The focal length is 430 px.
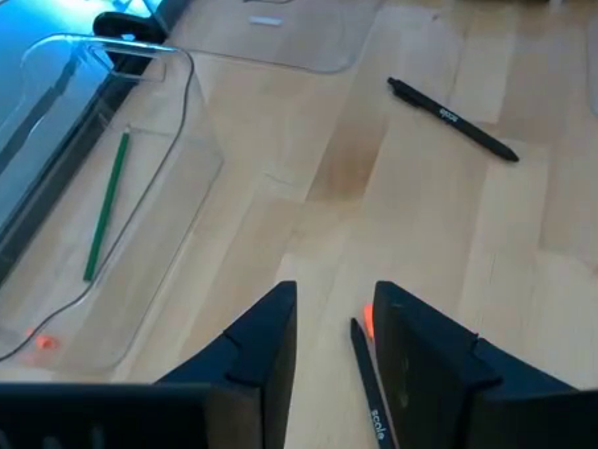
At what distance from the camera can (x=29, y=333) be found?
0.357m

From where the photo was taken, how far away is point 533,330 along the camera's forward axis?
0.295m

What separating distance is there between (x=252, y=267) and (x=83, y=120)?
25.6 centimetres

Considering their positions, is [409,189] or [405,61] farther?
[405,61]

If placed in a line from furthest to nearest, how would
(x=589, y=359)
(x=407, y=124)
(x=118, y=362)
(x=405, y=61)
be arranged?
(x=405, y=61) → (x=407, y=124) → (x=118, y=362) → (x=589, y=359)

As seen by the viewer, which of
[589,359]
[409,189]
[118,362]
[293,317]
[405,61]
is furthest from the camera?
[405,61]

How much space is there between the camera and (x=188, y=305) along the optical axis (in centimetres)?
34.6

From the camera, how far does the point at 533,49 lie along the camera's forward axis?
16.41 inches

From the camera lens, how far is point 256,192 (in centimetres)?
38.9

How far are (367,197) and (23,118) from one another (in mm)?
398

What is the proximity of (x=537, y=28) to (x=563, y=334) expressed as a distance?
311mm

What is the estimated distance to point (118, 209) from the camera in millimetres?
404

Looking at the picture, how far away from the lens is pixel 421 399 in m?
0.074

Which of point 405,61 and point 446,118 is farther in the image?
point 405,61

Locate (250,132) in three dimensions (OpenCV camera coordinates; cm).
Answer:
(-4.8, -9.1, 42.4)

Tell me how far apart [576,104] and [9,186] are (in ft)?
1.788

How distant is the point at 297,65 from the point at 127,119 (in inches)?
7.54

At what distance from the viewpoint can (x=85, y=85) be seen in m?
0.477

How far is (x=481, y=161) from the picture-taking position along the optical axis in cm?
36.7

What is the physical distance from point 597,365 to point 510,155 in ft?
0.568

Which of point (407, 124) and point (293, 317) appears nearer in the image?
point (293, 317)

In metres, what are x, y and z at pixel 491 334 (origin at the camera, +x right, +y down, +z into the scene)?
(0.136, 0.078, 0.299)

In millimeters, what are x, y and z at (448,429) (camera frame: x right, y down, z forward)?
(23, 31, 64)
